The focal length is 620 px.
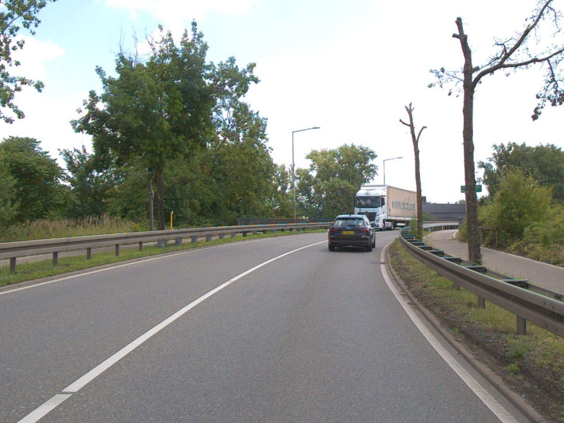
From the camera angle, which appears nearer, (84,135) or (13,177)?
(84,135)

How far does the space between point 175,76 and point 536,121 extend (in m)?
15.2

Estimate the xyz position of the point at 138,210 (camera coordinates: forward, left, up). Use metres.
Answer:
(37.26, 8.46, 0.06)

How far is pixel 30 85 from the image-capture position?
45.2 feet

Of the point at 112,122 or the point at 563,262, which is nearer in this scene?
the point at 563,262

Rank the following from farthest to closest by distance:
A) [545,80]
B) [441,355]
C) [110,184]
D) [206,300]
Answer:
[110,184] > [545,80] > [206,300] > [441,355]

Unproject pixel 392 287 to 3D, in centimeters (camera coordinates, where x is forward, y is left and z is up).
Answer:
(1314, -234, -154)

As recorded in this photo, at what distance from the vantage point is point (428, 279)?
1286 centimetres

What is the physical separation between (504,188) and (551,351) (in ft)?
56.3

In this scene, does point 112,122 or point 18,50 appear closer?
point 18,50

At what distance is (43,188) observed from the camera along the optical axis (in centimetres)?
3432

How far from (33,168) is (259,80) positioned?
12.9 m

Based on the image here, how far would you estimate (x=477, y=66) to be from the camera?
12696mm

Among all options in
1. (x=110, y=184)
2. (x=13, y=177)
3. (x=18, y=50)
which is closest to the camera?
(x=18, y=50)

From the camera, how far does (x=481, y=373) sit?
239 inches

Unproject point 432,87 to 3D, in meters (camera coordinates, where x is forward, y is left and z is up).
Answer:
(12.78, -3.12, 2.45)

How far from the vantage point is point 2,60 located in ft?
44.5

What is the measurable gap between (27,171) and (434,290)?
2459 cm

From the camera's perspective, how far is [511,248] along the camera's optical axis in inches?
817

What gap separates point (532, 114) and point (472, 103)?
51.2 inches

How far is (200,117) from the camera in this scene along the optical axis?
25197 millimetres

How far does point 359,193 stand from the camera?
57172 millimetres

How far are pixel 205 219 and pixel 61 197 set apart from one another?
10.3m
